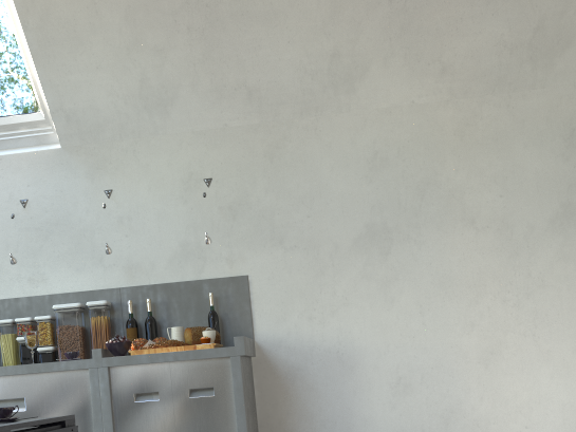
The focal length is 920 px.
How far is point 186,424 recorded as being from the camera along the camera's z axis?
4734 millimetres

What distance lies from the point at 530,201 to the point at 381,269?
35.6 inches

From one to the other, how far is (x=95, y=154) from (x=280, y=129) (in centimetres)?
112

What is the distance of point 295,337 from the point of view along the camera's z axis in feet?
17.4

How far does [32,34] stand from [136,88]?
2.11 feet

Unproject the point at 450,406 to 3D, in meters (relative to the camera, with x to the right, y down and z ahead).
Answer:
(0.90, 1.07, 5.20)

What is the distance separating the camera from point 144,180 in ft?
18.1

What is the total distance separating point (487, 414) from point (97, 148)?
2734mm

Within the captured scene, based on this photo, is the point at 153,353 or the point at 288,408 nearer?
the point at 153,353

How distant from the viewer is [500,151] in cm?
542

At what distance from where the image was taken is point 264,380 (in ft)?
17.3

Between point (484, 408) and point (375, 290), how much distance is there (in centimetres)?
89

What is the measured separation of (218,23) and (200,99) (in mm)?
476

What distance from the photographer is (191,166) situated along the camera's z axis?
552 centimetres

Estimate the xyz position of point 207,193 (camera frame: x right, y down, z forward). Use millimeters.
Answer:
(-473, -128, 5486)

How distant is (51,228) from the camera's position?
5509 mm

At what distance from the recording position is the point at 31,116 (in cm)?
563

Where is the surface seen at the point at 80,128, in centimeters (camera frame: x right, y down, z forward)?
(-123, -52, 551)

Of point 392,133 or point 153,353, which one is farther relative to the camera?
point 392,133

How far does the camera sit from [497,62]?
17.6 ft
